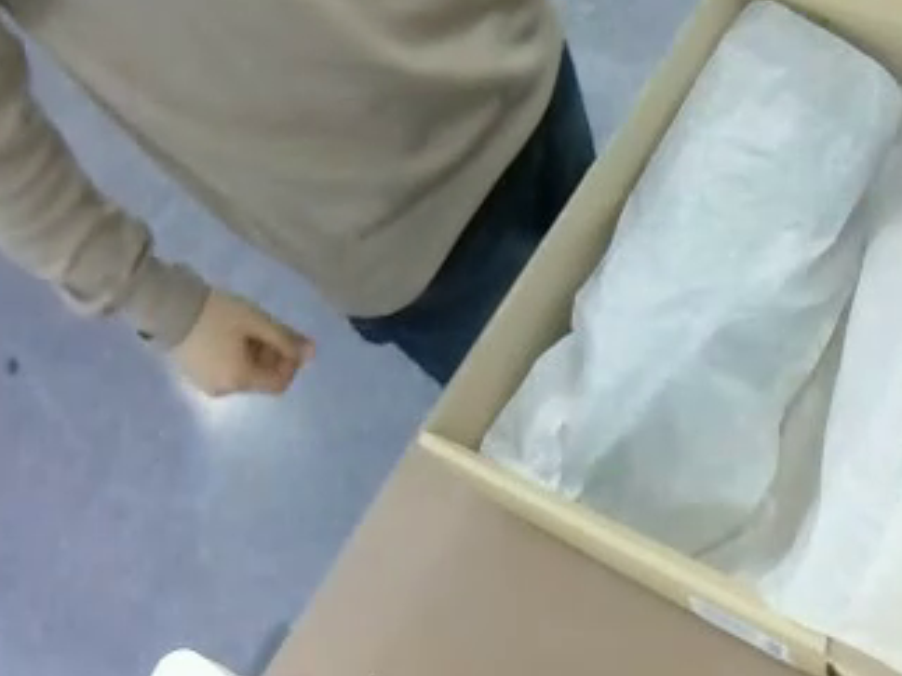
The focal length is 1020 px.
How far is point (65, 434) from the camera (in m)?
1.97
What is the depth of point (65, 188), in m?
0.55
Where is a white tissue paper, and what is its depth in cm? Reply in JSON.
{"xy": [649, 414], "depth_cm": 48.3}
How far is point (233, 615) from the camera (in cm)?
167.7
